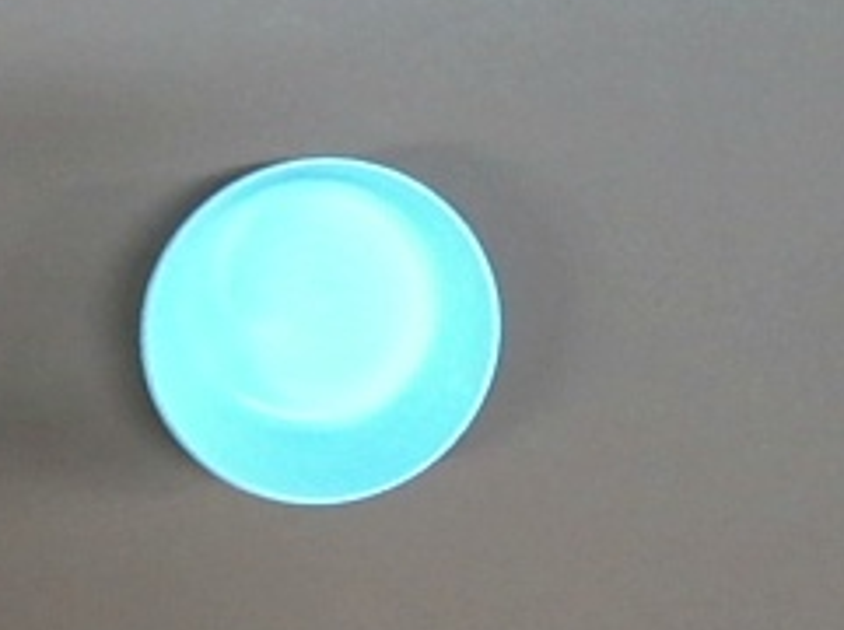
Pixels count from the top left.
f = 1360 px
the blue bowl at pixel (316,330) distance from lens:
50 centimetres
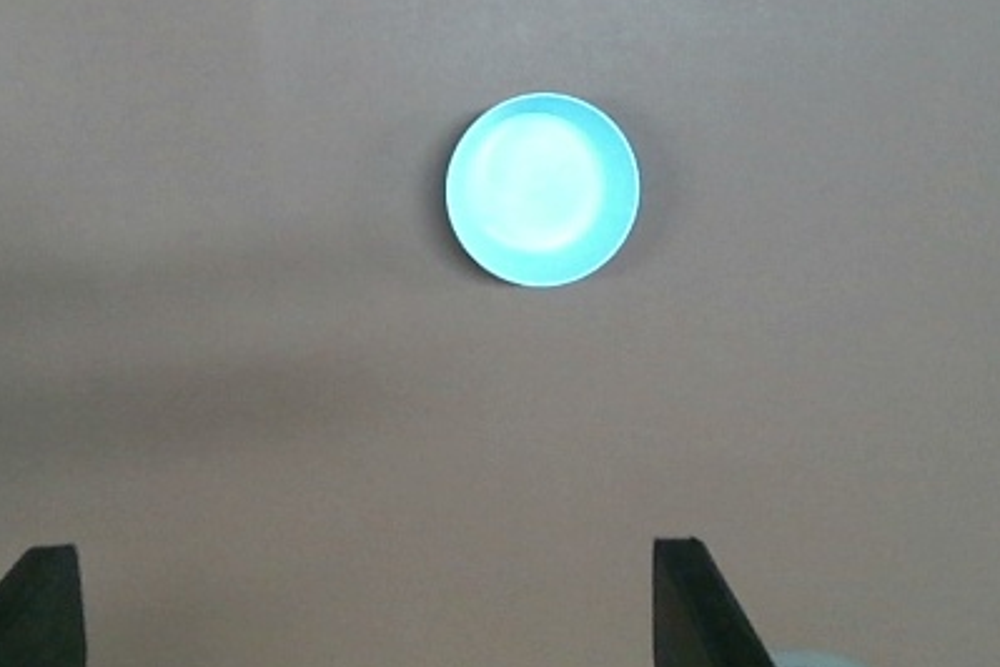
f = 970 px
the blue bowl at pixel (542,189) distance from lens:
64 centimetres
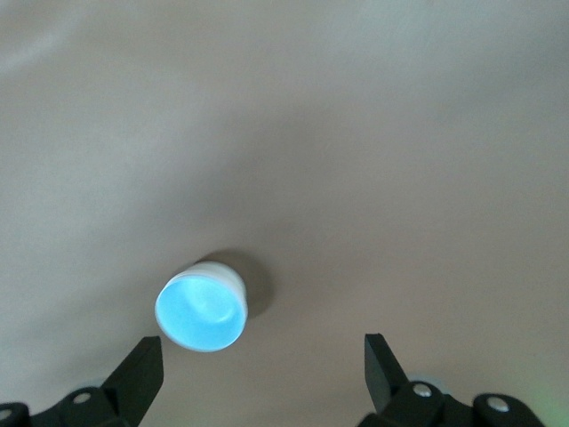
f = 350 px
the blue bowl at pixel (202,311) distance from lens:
48 centimetres
